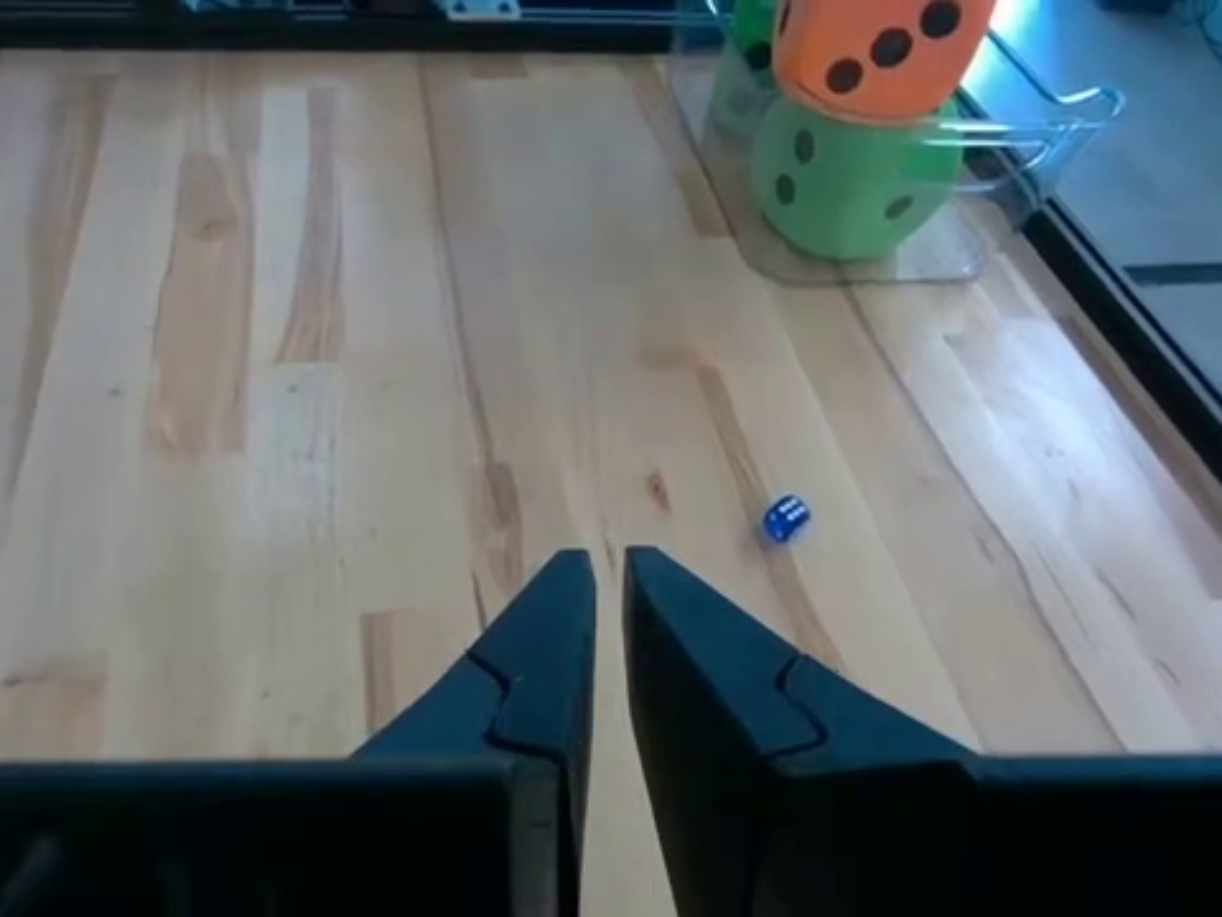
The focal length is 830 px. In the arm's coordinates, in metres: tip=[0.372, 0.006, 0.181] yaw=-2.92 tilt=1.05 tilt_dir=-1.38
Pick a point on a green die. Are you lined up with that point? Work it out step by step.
Green die: at (854, 177)
Spot straight below the gripper: (546, 907)
Gap right in the image ≈ 0.152 m
Gap up in the image ≈ 0.321 m
Image right, in the arm's axes = (cos(yaw), sin(yaw)) = (cos(-2.92), sin(-2.92)) = (-0.976, -0.220)
Image up, in the arm's axes = (-sin(yaw), cos(yaw)) = (0.220, -0.976)
Move = gap right · image right + gap up · image up = 0.152 · (-0.976, -0.220) + 0.321 · (0.220, -0.976) = (-0.078, -0.347) m
New position = tip + move = (0.372, 0.006) + (-0.078, -0.347) = (0.294, -0.341) m
Distance to move = √((-0.078)² + (-0.347)²) = 0.356 m
Lined up (within 0.02 m)? 0.356 ≥ 0.02, so no
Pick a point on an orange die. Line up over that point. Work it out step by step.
Orange die: at (887, 47)
Spot straight below the gripper: (546, 907)
Gap right in the image ≈ 0.145 m
Gap up in the image ≈ 0.322 m
Image right, in the arm's axes = (cos(yaw), sin(yaw)) = (cos(-2.92), sin(-2.92)) = (-0.976, -0.220)
Image up, in the arm's axes = (-sin(yaw), cos(yaw)) = (0.220, -0.976)
Move = gap right · image right + gap up · image up = 0.145 · (-0.976, -0.220) + 0.322 · (0.220, -0.976) = (-0.071, -0.346) m
New position = tip + move = (0.372, 0.006) + (-0.071, -0.346) = (0.301, -0.340) m
Distance to move = √((-0.071)² + (-0.346)²) = 0.353 m
Lined up before moving (within 0.02 m)? 0.353 ≥ 0.02, so no
